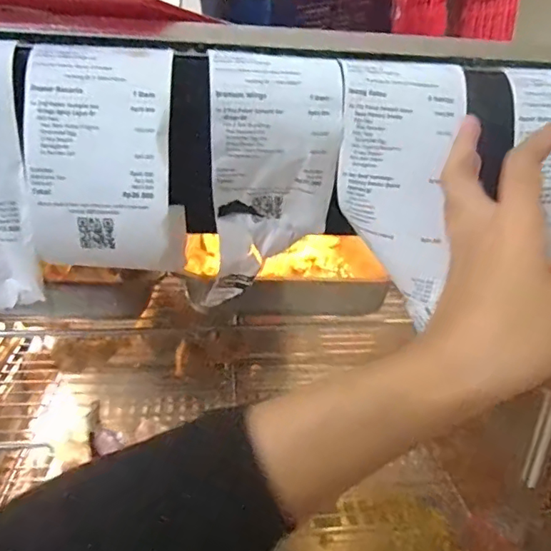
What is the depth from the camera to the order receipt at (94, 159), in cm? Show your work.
Opposite edges: (104, 47), (104, 267)
Actual size across the view ≈ 13.1 cm
Size in the image = 267 − 47 = 220 px
Focal length ≈ 510 px
Distance = focal length × actual size / size in the image = 510 × 13.1 / 220 = 30.4 cm
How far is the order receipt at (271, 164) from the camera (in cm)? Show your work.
Opposite edges: (225, 51), (218, 305)
Actual size across the view ≈ 16.6 cm
Size in the image = √((225 − 218)² + (305 − 51)²) = 254 px
Distance = focal length × actual size / size in the image = 510 × 16.6 / 254 = 33.3 cm
